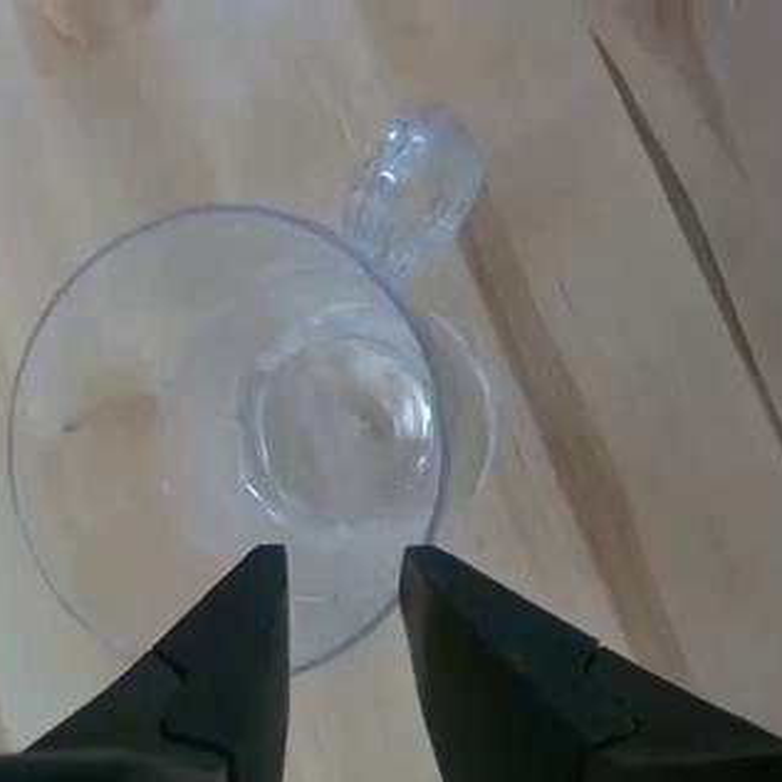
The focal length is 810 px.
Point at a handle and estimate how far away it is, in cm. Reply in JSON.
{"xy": [419, 184], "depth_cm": 19.1}
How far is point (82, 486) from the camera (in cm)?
23.0
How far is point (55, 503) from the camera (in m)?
0.233
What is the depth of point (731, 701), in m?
0.171
